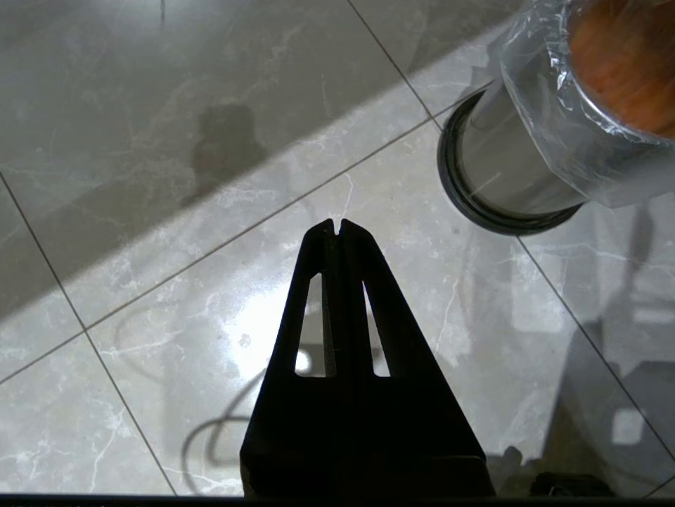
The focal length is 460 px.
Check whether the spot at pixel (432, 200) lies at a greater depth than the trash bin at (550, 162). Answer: yes
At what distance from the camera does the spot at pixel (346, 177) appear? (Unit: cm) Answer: Approximately 70.0 centimetres.
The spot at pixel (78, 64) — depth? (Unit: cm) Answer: 69.4 centimetres.
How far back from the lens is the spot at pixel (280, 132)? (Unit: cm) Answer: About 70.3 centimetres.
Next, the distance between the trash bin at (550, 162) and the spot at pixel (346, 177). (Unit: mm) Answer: They're about 312 millimetres apart.
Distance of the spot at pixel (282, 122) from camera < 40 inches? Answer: yes
